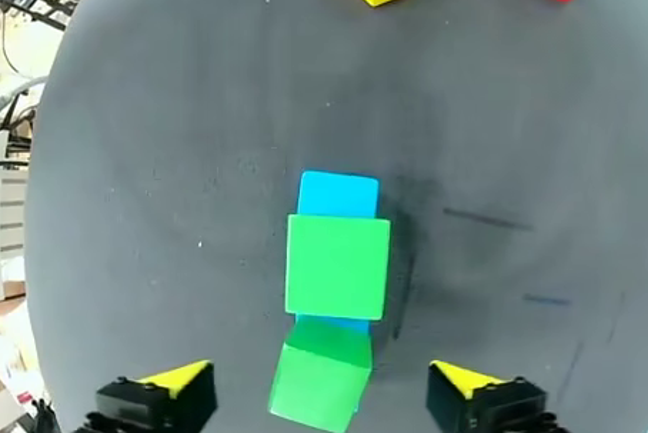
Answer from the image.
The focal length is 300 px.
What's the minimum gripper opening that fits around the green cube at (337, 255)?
2.8 centimeters.
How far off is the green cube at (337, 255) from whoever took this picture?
8.6 centimeters.
